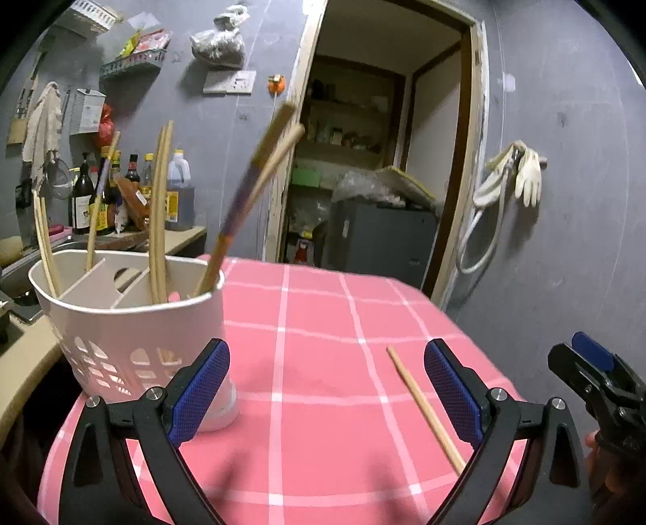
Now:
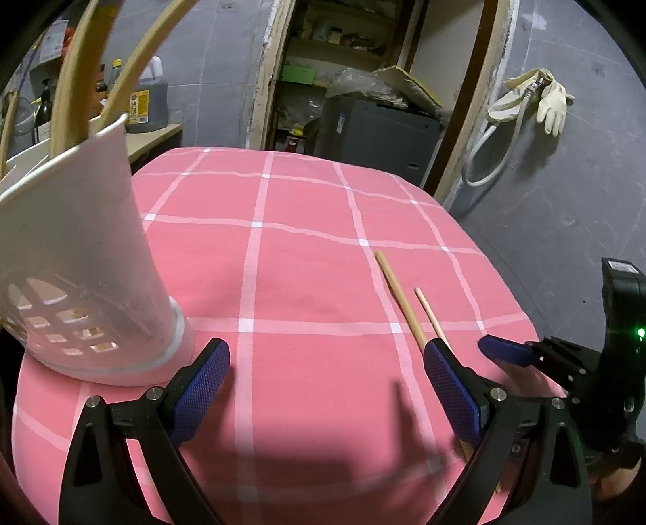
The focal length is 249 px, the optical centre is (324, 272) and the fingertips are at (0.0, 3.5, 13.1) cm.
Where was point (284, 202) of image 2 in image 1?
[301, 312]
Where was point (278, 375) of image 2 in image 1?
[299, 430]
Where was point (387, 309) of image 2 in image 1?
[378, 386]
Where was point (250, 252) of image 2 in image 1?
[278, 349]
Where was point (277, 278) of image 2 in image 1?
[298, 367]
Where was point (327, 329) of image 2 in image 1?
[332, 401]
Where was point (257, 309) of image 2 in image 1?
[284, 387]
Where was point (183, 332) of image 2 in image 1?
[235, 398]
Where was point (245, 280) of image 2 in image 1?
[275, 367]
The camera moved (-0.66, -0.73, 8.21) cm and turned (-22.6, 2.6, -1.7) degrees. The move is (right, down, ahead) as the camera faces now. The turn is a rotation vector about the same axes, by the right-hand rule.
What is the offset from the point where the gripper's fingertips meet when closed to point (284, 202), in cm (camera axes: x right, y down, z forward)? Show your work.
Match in image 1: (301, 312)
Lens distortion: small
With the camera's turn undone = (301, 312) rotated by (22.6, -2.6, 1.7) degrees = (289, 211)
Disparity in y = 211 − 202 = 9 px, too small to triangulate
Depth ≈ 25.6 cm
Right of the camera ≈ -4.3 cm
Down from the camera ≈ -7.4 cm
Offset = (right, down, depth) − fingertips = (-4.3, -7.4, 25.6) − (0.0, 3.5, 13.1) = (-4.3, -10.9, 12.5) cm
If I closed now, would that point be between the fingertips? no
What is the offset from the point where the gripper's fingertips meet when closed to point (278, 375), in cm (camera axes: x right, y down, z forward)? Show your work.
Match in image 1: (299, 430)
Lens distortion: too large to triangulate
Depth ≈ 13.4 cm
Right of the camera ≈ -2.7 cm
Down from the camera ≈ 6.0 cm
Offset = (right, down, depth) − fingertips = (-2.7, 6.0, 13.4) − (0.0, 3.5, 13.1) = (-2.7, 2.5, 0.3) cm
If I closed now, would that point be between the fingertips? no
